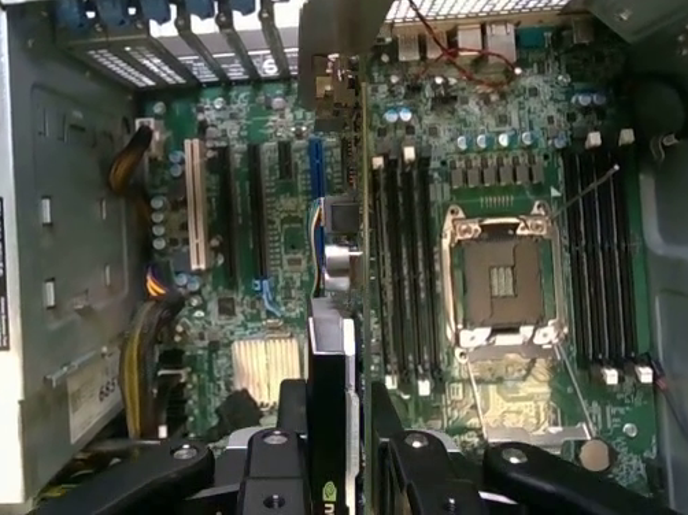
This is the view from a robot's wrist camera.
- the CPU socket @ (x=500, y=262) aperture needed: 8 centimetres
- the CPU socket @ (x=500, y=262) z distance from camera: 35 centimetres
